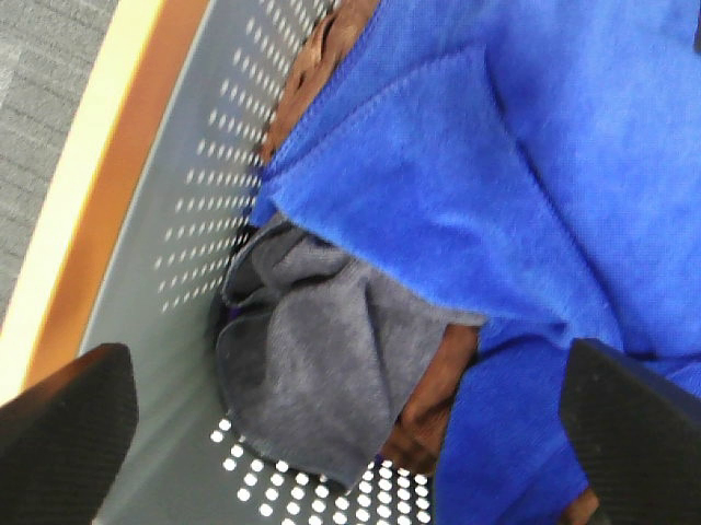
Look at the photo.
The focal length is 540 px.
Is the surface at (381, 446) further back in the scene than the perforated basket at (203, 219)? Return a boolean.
true
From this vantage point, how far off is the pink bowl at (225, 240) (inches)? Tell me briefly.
I don't see a pink bowl.
